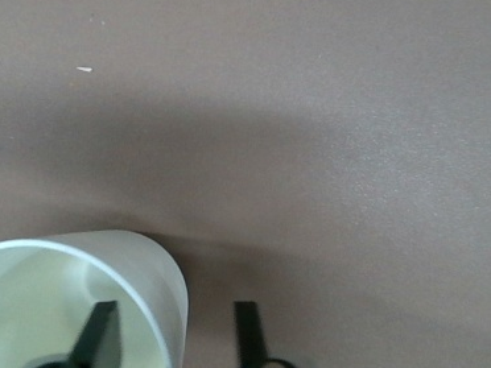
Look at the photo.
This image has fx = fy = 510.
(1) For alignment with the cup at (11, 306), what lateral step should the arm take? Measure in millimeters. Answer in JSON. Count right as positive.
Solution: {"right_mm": -59}
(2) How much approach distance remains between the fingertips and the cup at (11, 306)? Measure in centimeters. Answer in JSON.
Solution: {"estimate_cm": 1.6}
